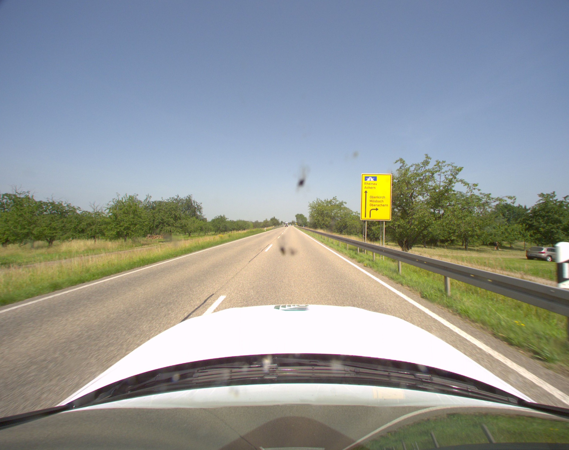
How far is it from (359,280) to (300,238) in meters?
18.1

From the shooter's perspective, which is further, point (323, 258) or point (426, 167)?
point (426, 167)

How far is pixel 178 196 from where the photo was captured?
69.0m

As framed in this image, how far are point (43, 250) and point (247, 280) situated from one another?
30.7m

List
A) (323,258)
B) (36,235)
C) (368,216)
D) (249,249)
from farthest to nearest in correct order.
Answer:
(36,235), (249,249), (368,216), (323,258)

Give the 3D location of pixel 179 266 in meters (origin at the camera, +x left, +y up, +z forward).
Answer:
(4.14, -1.60, 8.13)

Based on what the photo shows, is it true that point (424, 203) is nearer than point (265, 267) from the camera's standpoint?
No

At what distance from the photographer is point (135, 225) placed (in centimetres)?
2984

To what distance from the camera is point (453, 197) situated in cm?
1129

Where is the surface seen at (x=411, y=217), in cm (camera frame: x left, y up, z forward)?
(-717, 36, 1237)

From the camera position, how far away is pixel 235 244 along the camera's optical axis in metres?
17.5

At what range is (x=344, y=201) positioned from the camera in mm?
41765

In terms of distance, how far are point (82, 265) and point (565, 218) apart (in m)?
54.9

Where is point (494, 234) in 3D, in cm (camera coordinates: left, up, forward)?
(-2835, -149, 2932)

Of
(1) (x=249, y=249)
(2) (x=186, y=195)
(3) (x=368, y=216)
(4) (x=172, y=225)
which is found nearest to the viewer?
(3) (x=368, y=216)

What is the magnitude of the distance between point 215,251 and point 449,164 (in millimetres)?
14521

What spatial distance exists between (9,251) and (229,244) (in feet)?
81.2

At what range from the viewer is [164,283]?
18.7ft

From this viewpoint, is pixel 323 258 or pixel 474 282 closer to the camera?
pixel 474 282

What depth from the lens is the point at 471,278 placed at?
3.80m

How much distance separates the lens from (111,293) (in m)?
4.86

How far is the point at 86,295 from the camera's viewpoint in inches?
186

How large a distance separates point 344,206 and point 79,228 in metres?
45.2
